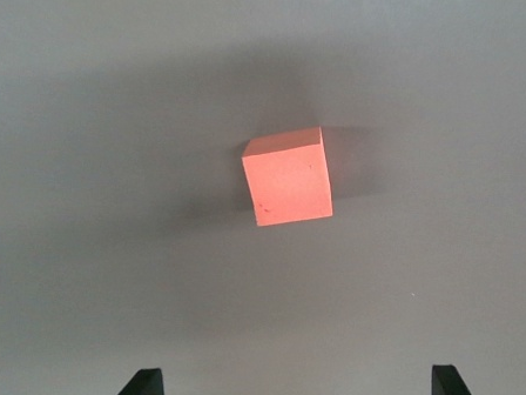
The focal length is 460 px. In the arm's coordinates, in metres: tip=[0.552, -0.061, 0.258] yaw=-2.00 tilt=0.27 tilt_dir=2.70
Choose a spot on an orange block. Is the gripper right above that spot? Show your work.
Orange block: pixel (284, 165)
Where the gripper would land: (311, 185)
Gap right in the image: about -0.020 m
Gap up in the image: about 0.016 m
Image right, in the arm's axes = (cos(yaw), sin(yaw)) = (cos(-2.00), sin(-2.00)) = (-0.416, -0.909)
Image up, in the arm's axes = (-sin(yaw), cos(yaw)) = (0.909, -0.416)
Move = gap right * image right + gap up * image up = -0.020 * (-0.416, -0.909) + 0.016 * (0.909, -0.416) = (0.023, 0.012) m
Goal = tip + move = (0.552, -0.061) + (0.023, 0.012) = (0.575, -0.049) m
Distance to move = sqrt(0.023^2 + 0.012^2) = 0.026 m
Lined up (within 0.02 m)? 0.026 >= 0.02, so no
